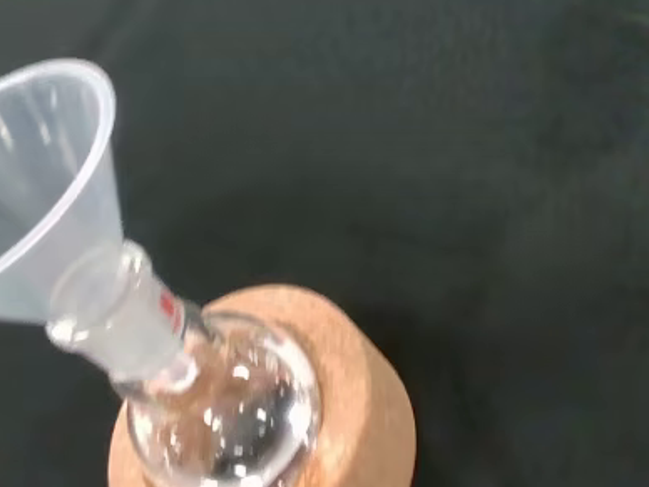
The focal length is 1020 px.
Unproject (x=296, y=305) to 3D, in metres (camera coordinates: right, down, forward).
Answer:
(-0.008, 0.017, 0.278)

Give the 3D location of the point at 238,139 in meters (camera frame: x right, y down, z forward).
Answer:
(-0.032, -0.039, 0.381)

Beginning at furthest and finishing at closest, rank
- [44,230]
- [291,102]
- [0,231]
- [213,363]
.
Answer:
[291,102]
[213,363]
[0,231]
[44,230]

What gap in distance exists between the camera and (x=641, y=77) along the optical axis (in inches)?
12.18

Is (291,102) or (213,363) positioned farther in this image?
(291,102)

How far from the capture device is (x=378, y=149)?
34.4 centimetres

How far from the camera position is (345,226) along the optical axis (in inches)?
13.00

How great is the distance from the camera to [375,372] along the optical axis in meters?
0.262

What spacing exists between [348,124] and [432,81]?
0.033 m

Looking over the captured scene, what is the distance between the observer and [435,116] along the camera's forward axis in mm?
340

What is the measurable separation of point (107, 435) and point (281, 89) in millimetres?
144

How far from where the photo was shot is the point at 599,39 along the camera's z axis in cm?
32.6

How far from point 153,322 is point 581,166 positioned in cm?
14.1

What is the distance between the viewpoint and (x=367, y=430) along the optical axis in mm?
252

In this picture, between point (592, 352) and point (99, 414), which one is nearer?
point (592, 352)

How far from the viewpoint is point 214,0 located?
0.443 metres

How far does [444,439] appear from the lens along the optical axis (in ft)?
0.892

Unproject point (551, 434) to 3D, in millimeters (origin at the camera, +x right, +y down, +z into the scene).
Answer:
(56, 47, 260)

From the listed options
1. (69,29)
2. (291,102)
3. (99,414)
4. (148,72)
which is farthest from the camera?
(69,29)

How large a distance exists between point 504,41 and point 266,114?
92 millimetres

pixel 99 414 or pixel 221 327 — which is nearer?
pixel 221 327

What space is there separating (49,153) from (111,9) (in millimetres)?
279

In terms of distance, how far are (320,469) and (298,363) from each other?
1.09 inches
